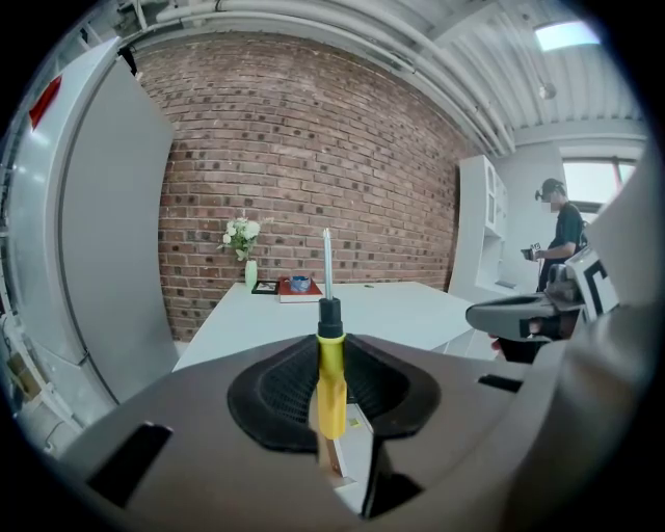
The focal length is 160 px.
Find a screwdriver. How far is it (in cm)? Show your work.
Pixel: (330, 389)
Edges: (317, 334), (343, 334)
Span in the image = 343 - 317 = 26 px
Physical span: about 1.7 cm
Depth = focal length * physical span / span in the image = 160 * 1.7 / 26 = 10.5 cm
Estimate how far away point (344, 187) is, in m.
0.821
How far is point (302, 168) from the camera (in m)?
0.721
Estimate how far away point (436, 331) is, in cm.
44.2
